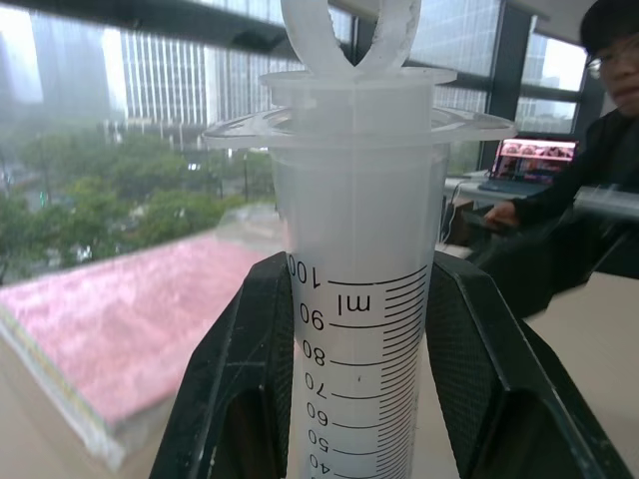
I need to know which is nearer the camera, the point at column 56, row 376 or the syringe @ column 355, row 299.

Looks like the syringe @ column 355, row 299.

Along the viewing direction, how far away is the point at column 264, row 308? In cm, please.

It's about 7.2 centimeters away.

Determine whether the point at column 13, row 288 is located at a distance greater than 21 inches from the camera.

no

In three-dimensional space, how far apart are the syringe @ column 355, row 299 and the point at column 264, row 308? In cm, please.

About 1.8 centimeters, straight-line.

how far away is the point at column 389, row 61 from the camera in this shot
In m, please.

Its depth is about 0.070 meters.

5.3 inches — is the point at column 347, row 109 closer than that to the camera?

yes

